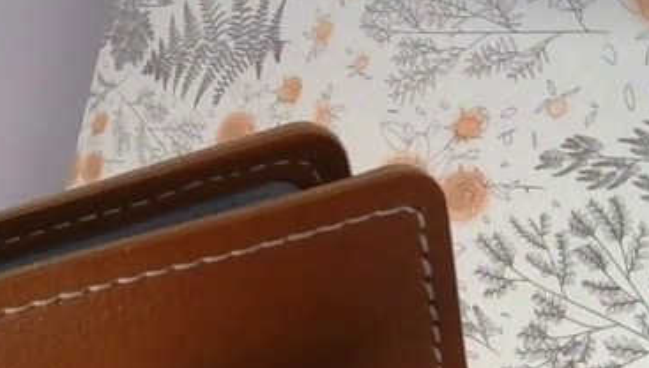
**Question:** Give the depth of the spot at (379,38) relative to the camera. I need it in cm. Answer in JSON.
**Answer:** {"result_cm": 47.8}

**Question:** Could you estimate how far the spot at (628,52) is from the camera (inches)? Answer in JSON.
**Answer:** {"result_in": 15.1}

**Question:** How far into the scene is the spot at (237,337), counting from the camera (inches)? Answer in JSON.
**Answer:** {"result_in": 3.1}

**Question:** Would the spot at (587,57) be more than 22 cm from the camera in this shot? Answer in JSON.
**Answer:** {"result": true}

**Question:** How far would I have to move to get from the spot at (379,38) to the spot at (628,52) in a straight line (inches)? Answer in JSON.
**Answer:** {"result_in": 5.9}

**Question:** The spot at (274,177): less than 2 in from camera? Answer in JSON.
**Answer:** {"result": false}

